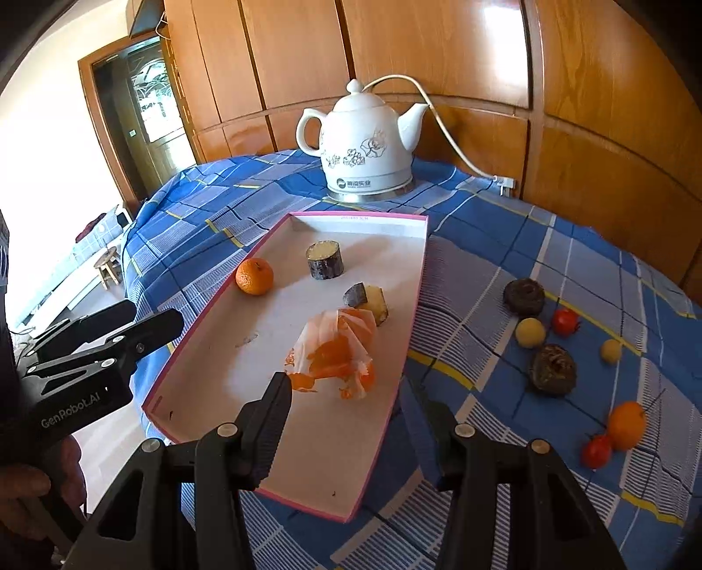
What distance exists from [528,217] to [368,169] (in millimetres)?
256

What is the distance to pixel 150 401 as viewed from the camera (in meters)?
0.17

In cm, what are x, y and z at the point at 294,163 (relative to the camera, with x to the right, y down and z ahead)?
(-13.7, -38.2, 63.9)

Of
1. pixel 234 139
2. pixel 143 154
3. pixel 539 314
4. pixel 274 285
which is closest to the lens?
pixel 539 314

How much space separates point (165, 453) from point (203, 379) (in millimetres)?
173

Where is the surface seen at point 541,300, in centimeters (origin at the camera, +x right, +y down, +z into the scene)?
(18.1, -0.6, 20.2)

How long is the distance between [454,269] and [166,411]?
1.036 feet

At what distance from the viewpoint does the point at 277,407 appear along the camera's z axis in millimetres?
91

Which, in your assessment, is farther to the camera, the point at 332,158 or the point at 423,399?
the point at 332,158

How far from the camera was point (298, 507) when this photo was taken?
11.5 centimetres

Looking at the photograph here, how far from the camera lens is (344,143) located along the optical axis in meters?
0.34

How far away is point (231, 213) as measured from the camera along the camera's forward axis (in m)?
0.44

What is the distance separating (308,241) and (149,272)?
27.2cm

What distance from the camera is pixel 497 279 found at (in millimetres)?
251

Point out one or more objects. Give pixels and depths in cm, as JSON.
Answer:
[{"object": "pink-rimmed white tray", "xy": [263, 351], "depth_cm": 22.9}, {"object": "yellow ball", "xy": [530, 332], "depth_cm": 18.8}, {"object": "dark round fruit", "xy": [524, 297], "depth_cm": 20.8}, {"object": "bagged orange", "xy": [338, 351], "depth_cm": 16.4}, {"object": "tomato", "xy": [565, 321], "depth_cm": 18.7}, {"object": "tangerine", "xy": [255, 276], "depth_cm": 25.8}]

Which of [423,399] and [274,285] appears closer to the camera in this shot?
[423,399]

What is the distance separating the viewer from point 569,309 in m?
0.21

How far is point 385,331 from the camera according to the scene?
0.735 ft
